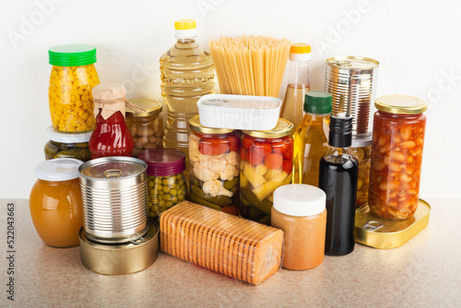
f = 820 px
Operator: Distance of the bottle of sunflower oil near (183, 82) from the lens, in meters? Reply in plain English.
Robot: The bottle of sunflower oil near (183, 82) has a depth from the camera of 1.270 m.
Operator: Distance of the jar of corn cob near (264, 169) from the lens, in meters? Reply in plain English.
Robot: The jar of corn cob near (264, 169) has a depth from the camera of 1.174 m.
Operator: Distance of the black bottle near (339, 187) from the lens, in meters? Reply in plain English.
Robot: The black bottle near (339, 187) has a depth from the camera of 1.142 m.
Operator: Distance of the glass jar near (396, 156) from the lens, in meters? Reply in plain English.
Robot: The glass jar near (396, 156) has a depth from the camera of 1.190 m.
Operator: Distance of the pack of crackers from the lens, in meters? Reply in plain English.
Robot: The pack of crackers has a depth from the camera of 1.109 m.
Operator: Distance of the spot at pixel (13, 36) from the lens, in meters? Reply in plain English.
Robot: The spot at pixel (13, 36) has a depth from the camera of 1.295 m.
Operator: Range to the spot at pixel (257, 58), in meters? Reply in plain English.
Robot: The camera sees the spot at pixel (257, 58) at a depth of 1.190 m.
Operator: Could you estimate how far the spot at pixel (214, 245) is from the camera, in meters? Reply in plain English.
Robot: From the look of it, the spot at pixel (214, 245) is 1.117 m from the camera.
